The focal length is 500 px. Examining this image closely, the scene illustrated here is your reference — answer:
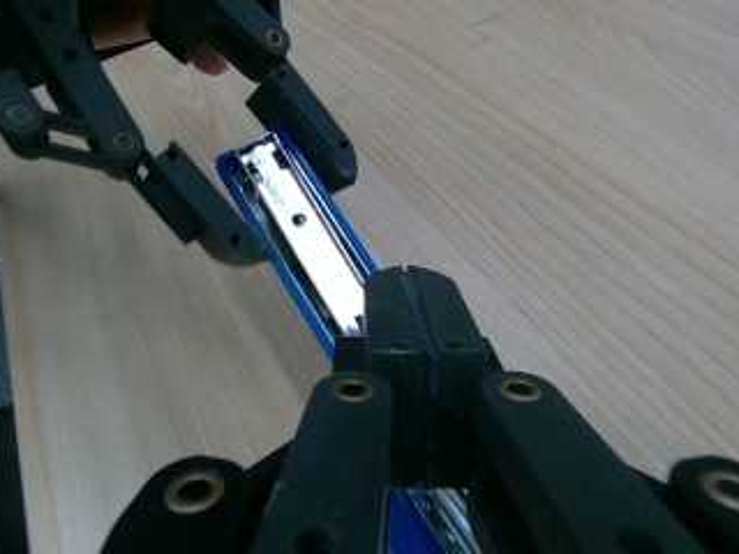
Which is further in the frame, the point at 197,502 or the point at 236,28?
the point at 236,28

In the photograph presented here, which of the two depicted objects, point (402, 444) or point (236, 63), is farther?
point (236, 63)

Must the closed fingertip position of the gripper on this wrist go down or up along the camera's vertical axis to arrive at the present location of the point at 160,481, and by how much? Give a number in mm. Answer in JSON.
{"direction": "down", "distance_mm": 17}

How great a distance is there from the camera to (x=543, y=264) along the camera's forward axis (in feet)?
0.659

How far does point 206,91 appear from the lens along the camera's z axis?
0.315 metres

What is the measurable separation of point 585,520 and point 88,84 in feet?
0.444

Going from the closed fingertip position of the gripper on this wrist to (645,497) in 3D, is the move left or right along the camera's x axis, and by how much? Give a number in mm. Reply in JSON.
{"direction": "right", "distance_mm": 21}

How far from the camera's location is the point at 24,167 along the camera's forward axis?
0.954ft

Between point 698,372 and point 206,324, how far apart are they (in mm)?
180

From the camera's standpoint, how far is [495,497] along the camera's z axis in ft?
0.222

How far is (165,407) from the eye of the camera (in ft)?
0.603

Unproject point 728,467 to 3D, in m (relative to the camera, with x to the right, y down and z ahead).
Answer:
(0.041, 0.022, 0.058)

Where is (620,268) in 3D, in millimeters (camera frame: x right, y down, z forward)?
(97, -3, 195)

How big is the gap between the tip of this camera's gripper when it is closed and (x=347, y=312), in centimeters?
2.2

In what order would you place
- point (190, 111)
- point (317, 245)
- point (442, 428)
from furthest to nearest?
point (190, 111) > point (317, 245) > point (442, 428)

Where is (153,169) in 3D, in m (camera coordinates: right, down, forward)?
(-0.057, -0.028, 0.130)

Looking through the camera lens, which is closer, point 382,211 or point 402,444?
point 402,444

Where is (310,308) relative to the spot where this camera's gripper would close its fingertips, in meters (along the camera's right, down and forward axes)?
(-0.023, 0.002, 0.022)

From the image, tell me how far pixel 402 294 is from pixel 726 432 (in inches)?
4.95

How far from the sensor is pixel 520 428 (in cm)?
6.2

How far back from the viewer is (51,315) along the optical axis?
0.218m

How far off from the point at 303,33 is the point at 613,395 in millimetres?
302

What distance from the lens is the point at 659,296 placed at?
0.185 meters

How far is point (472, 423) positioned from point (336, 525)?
1.30 inches

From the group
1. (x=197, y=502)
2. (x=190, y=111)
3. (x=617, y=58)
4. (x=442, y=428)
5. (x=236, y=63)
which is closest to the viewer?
(x=197, y=502)

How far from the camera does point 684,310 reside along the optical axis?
0.181 meters

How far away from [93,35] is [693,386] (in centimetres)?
22.7
